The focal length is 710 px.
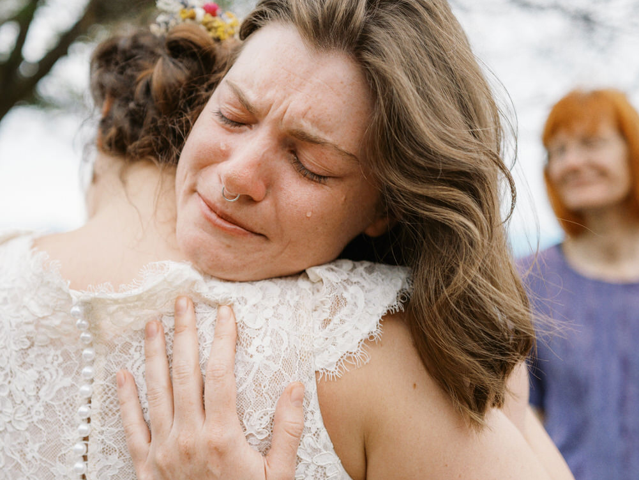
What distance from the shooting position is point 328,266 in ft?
4.24

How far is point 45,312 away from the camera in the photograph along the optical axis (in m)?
1.23

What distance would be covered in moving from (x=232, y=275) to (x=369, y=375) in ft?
1.00

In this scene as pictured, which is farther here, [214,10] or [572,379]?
[572,379]

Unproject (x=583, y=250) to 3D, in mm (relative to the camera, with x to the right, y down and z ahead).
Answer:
(1104, 47, 3091)

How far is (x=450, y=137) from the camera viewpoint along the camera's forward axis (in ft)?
4.14

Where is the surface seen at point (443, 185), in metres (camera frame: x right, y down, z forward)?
(0.21, -0.10, 1.27)

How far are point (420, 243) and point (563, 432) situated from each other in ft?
5.93

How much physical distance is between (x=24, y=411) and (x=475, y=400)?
0.79 metres

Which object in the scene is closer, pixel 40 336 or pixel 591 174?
pixel 40 336

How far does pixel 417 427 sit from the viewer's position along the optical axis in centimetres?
114

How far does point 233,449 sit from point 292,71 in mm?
655

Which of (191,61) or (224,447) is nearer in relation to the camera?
(224,447)

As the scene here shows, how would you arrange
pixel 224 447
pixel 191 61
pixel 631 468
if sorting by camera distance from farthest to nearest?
1. pixel 631 468
2. pixel 191 61
3. pixel 224 447

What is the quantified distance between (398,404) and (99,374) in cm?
52

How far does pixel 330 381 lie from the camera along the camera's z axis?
116 cm

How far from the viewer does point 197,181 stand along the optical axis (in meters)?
1.34

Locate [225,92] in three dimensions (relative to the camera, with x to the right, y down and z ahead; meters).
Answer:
(-0.18, -0.28, 1.35)

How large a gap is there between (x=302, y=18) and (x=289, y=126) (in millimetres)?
212

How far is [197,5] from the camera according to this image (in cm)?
189

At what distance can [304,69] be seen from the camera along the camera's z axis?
4.14 feet

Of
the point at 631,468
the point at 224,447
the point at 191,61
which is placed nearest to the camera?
the point at 224,447

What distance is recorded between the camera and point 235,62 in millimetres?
1410
